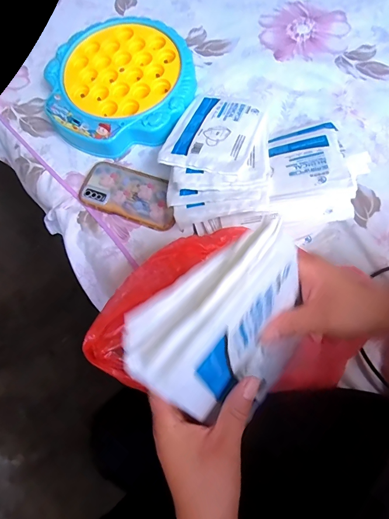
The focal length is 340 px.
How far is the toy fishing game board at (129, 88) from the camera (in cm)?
59.4
